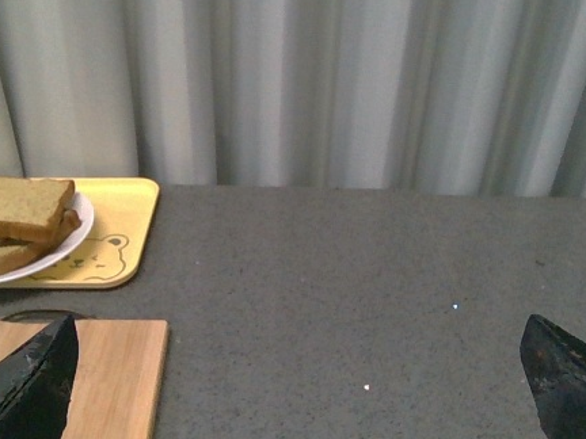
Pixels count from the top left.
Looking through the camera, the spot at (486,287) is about 57.8 centimeters away.
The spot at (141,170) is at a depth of 76.3 centimeters.
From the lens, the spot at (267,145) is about 73.8 centimeters away.
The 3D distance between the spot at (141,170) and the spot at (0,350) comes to 37.0 centimeters.
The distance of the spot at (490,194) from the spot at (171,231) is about 45.7 centimeters.
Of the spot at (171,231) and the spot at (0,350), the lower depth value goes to the spot at (0,350).
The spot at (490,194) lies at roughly 79.7 centimeters from the camera.
